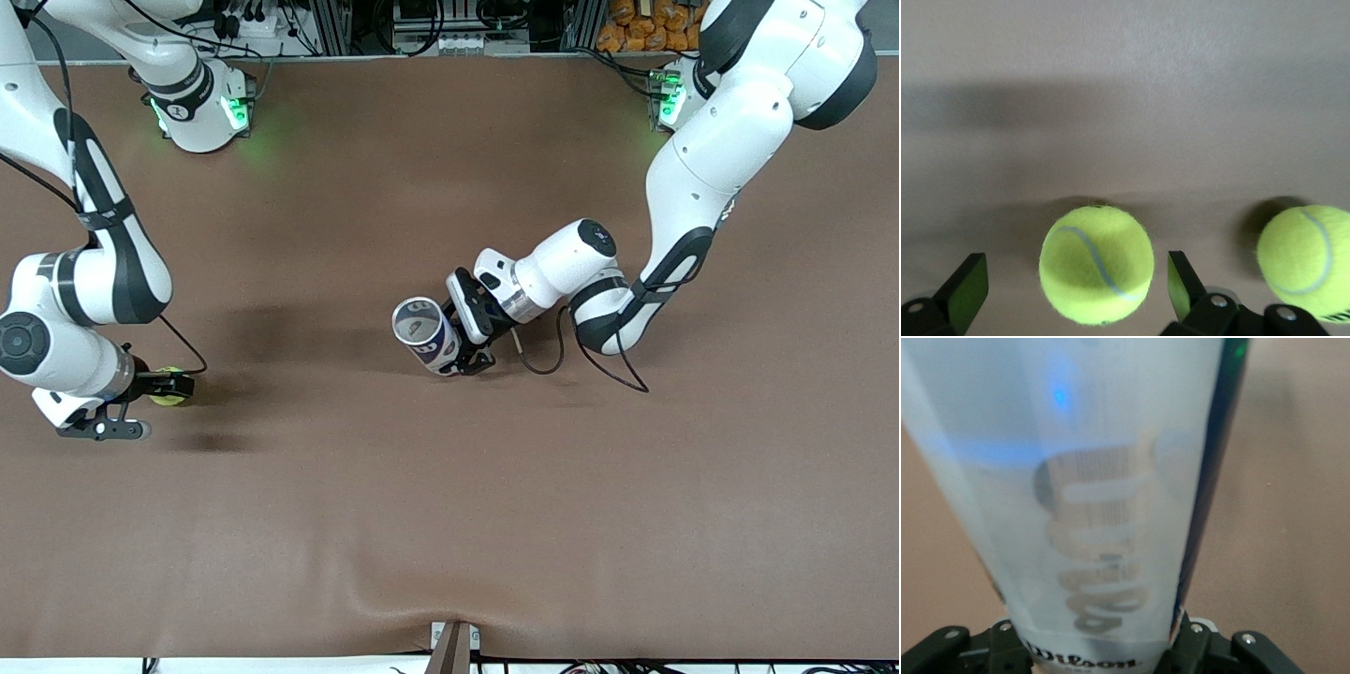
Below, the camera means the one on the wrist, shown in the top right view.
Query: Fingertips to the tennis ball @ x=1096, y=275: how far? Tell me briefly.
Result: approx 0.7 inches
